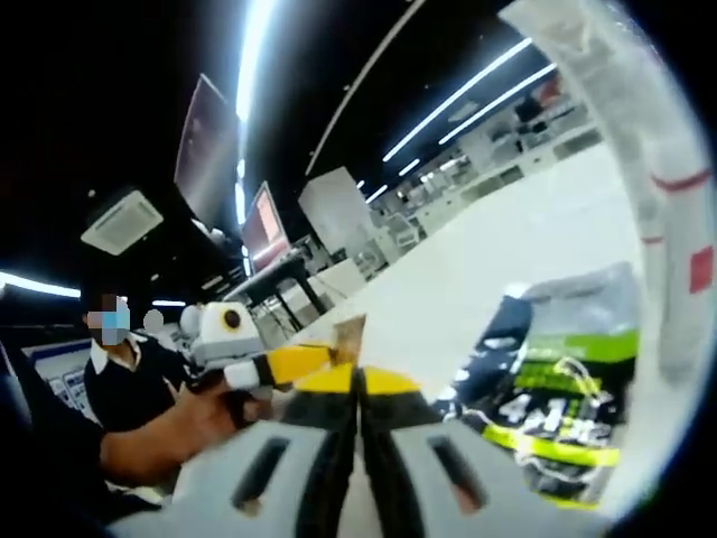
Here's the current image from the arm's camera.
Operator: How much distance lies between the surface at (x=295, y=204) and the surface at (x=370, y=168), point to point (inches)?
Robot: 77.4 in
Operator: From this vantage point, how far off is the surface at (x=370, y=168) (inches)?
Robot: 209.0 in
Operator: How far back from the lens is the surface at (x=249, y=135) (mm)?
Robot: 2461 mm
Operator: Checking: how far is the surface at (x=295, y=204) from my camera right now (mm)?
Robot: 5160 mm
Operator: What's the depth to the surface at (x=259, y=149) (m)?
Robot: 2.880 m
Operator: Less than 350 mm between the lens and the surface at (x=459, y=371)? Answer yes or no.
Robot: yes
